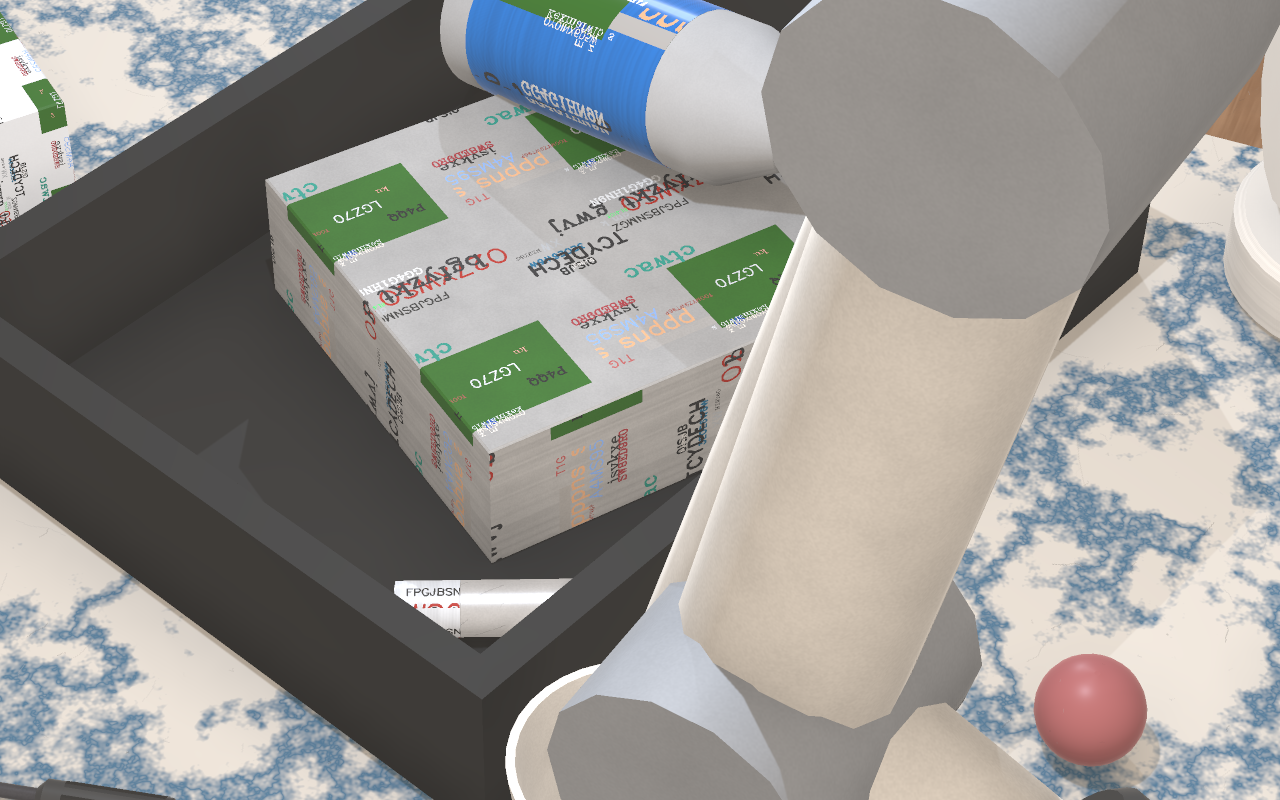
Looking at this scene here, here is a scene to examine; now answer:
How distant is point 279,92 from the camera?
120.2cm

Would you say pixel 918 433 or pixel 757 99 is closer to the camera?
pixel 918 433

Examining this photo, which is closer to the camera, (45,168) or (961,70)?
(961,70)

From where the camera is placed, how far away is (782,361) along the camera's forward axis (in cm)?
54.5

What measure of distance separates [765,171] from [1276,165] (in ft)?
0.698

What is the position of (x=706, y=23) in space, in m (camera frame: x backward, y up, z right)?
(-1.142, 0.147, 0.026)

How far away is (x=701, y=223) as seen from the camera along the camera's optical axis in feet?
3.801

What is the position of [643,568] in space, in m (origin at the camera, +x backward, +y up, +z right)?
(-1.012, -0.058, 0.001)

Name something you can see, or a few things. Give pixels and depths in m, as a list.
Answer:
- ball (1090, 710): 1.020 m

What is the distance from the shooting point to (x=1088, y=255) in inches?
18.76

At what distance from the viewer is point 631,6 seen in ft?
3.802

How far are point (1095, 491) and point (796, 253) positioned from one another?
2.031 feet

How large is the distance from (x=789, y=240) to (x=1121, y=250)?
0.152m

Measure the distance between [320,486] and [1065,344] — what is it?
31.2 cm

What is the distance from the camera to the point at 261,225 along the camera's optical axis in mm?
1236

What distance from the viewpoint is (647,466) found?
1.123m

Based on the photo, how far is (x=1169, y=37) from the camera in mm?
479

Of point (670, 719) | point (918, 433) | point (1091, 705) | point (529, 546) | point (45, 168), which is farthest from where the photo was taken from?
point (45, 168)
